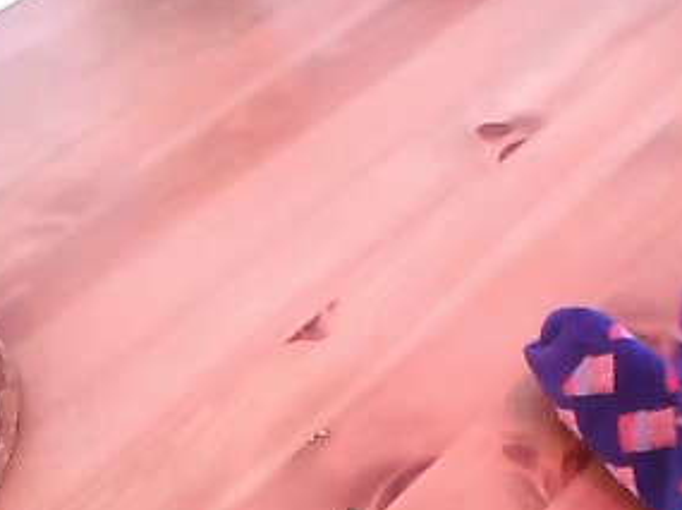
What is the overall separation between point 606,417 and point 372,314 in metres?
0.13

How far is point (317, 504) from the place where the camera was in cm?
41.0

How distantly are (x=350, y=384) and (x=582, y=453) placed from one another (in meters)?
0.10

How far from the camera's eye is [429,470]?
41.0 cm

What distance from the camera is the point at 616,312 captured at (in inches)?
17.59

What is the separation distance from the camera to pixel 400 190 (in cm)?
52.2

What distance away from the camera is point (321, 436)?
0.43m

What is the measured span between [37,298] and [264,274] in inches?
4.18

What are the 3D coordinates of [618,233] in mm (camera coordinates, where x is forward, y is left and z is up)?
(478, -124, 10)

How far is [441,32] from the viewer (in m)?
0.60

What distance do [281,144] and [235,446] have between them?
0.18 metres

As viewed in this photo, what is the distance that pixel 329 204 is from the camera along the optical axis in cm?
52.4

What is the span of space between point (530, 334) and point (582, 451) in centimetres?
6.3

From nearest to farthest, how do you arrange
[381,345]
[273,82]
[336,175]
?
[381,345]
[336,175]
[273,82]

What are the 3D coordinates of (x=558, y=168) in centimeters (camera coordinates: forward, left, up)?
(51.3, -10.3, 4.1)

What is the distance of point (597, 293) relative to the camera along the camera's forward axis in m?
0.46

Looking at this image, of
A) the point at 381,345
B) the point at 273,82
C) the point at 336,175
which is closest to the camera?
the point at 381,345

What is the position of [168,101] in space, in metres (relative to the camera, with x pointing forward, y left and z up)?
(0.602, 0.091, 0.081)

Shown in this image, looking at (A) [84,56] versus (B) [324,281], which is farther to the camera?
(A) [84,56]

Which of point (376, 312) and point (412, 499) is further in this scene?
point (376, 312)

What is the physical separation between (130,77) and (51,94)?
0.143ft

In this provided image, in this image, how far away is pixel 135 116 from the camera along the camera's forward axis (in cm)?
59.9

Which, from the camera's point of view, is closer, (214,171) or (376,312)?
(376,312)
